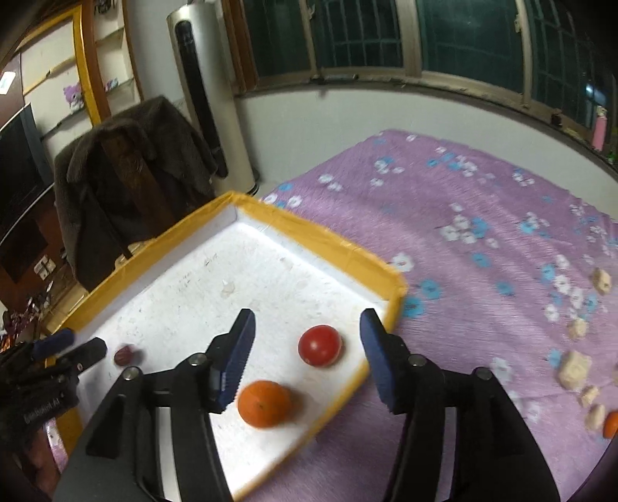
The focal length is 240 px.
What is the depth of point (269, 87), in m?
1.375
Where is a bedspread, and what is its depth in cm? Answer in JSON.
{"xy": [483, 232], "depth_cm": 24.1}
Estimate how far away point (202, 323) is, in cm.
19.5
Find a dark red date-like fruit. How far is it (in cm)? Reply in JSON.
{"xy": [126, 355], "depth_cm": 15.7}
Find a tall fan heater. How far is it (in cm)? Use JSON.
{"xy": [209, 93], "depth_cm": 126.2}
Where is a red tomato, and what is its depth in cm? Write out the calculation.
Position in the image: (320, 345)
Opposite edges: (307, 364), (333, 327)
Size in pixels = √((333 - 307)² + (364 - 327)²) = 45 px
Physical size ≈ 3.1 cm
Depth = focal length × physical size / size in pixels = 240 × 3.1 / 45 = 16.5 cm
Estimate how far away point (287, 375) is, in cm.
16.0
